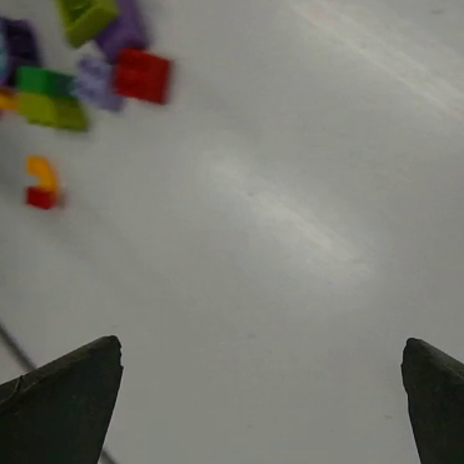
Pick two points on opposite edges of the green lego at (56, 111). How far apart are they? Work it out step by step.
True size ≈ 5.2 cm
Endpoints: (19, 106), (85, 116)
Size in pixels = sqrt((85 - 19)^2 + (116 - 106)^2) = 67 px
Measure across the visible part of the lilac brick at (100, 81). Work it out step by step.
True size ≈ 3.1 cm
Endpoints: (95, 105), (105, 63)
Size in pixels = sqrt((105 - 95)^2 + (105 - 63)^2) = 43 px
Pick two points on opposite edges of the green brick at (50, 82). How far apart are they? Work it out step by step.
True size ≈ 4.1 cm
Endpoints: (17, 77), (70, 86)
Size in pixels = sqrt((70 - 17)^2 + (86 - 77)^2) = 54 px
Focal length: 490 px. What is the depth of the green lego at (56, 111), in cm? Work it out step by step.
Distance from the camera = focal length * true size / size in pixels = 490 * 5.2 / 67 = 38.0 cm
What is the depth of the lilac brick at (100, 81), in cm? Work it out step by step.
Distance from the camera = focal length * true size / size in pixels = 490 * 3.1 / 43 = 35.3 cm
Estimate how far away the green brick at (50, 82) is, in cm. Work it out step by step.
Distance from the camera = focal length * true size / size in pixels = 490 * 4.1 / 54 = 37.2 cm
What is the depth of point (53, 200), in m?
0.421
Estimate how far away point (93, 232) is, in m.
0.410
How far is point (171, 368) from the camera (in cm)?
38.7
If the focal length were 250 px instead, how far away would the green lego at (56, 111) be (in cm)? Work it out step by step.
Distance from the camera = focal length * true size / size in pixels = 250 * 5.2 / 67 = 19.4 cm
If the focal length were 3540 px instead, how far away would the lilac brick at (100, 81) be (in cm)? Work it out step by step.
Distance from the camera = focal length * true size / size in pixels = 3540 * 3.1 / 43 = 255.2 cm
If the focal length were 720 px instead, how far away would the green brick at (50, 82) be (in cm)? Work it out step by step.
Distance from the camera = focal length * true size / size in pixels = 720 * 4.1 / 54 = 54.7 cm
